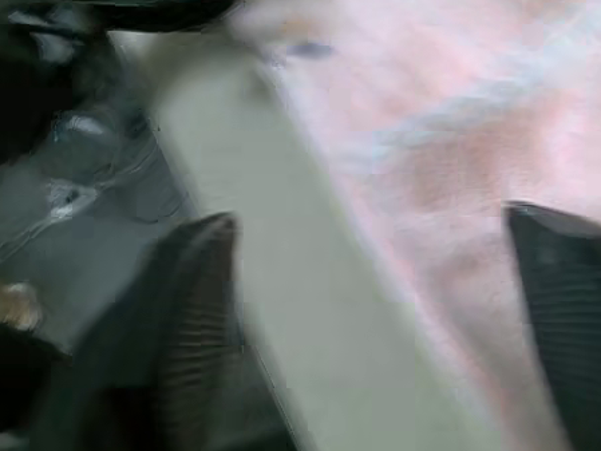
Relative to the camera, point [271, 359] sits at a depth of 0.17 meters.
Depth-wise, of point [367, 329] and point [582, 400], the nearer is point [582, 400].
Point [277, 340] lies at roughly 0.17 meters from the camera.
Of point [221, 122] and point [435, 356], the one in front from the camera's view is point [435, 356].
